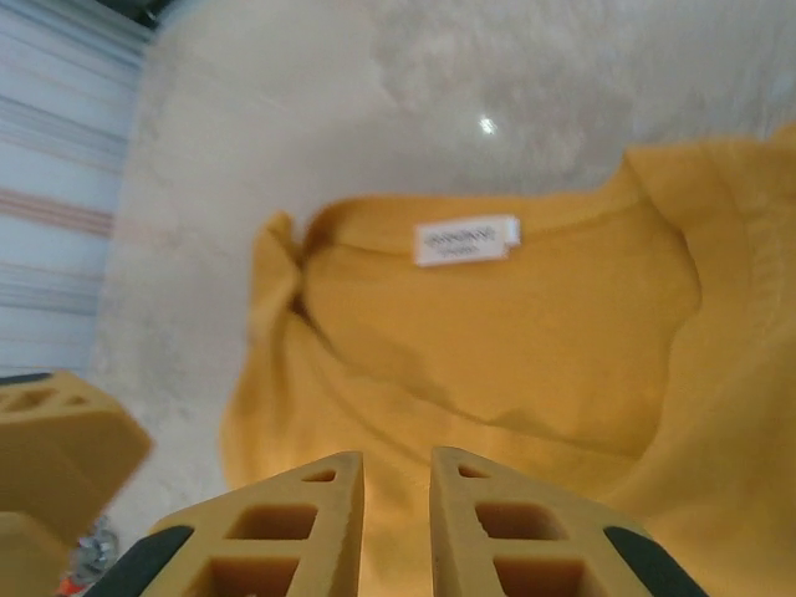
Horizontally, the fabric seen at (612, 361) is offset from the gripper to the right.
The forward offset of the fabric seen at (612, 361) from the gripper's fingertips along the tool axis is 2.7 in.
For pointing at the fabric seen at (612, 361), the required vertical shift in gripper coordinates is down.
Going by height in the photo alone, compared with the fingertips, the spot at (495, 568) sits lower.
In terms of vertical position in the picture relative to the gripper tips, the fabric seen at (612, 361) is further up.
